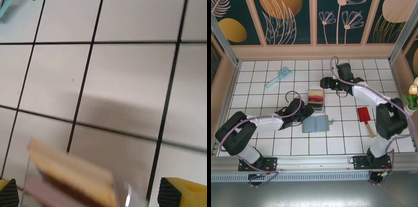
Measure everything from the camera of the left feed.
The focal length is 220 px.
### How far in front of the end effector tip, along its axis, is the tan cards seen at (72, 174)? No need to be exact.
6 centimeters forward.

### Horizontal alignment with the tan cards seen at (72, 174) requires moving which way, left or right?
Left, as far as I can tell.

